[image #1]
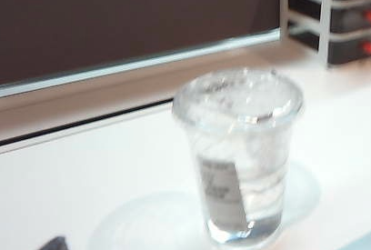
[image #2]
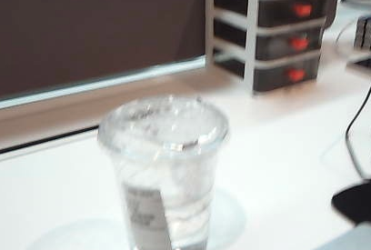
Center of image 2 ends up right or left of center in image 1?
right
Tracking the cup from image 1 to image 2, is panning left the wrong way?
no
